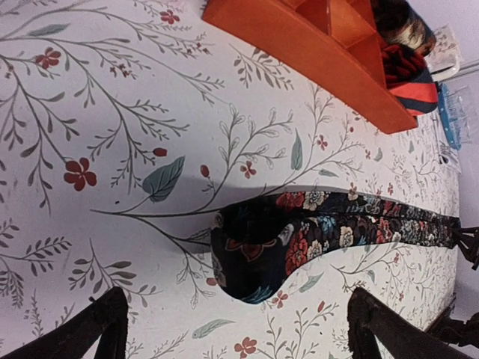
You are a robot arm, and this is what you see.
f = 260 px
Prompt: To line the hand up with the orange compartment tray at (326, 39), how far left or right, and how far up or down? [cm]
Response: 6.8 centimetres right and 10.9 centimetres up, then it's aligned.

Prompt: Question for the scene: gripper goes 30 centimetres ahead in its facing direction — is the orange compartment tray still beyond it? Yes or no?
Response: No.

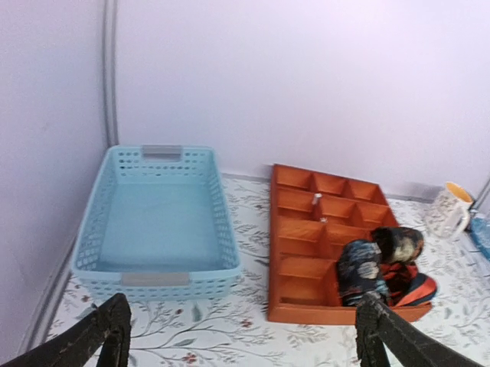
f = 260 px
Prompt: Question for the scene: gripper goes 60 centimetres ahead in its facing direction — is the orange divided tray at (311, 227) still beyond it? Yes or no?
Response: No.

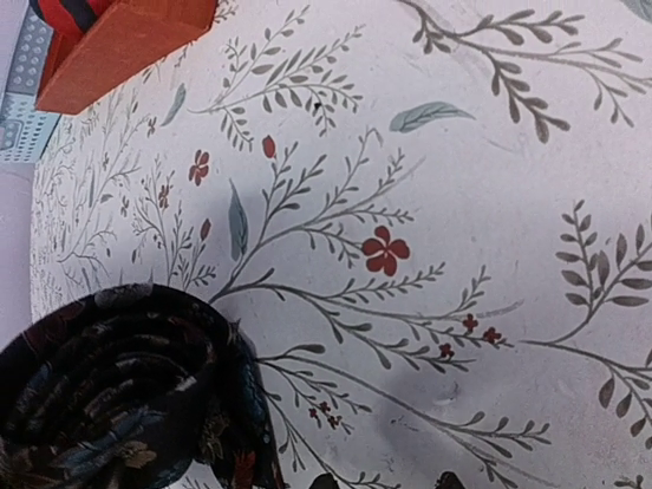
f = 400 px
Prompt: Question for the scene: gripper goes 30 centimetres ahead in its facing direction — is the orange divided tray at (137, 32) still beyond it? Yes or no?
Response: No.

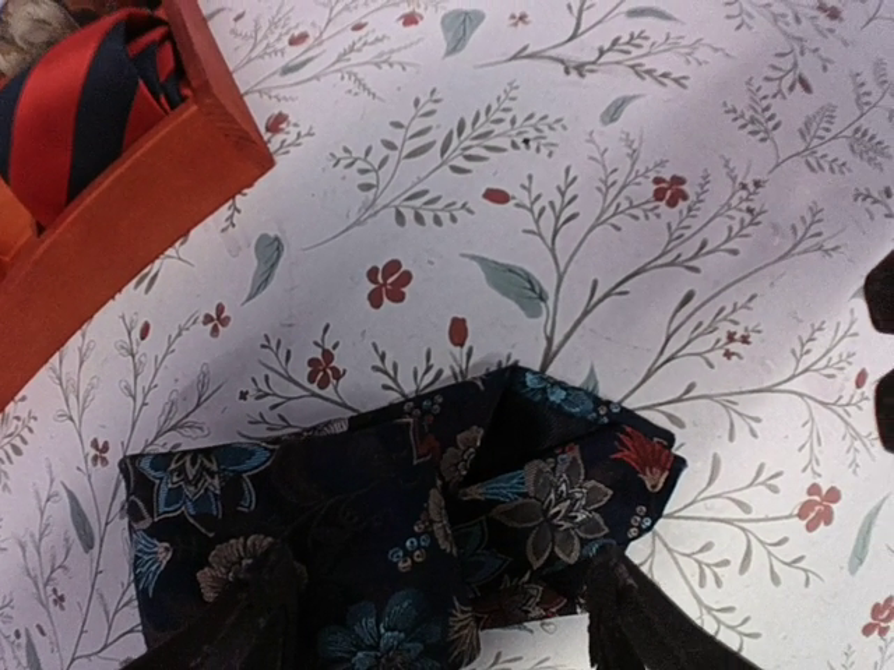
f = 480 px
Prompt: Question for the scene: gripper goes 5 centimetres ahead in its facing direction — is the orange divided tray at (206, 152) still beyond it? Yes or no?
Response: Yes.

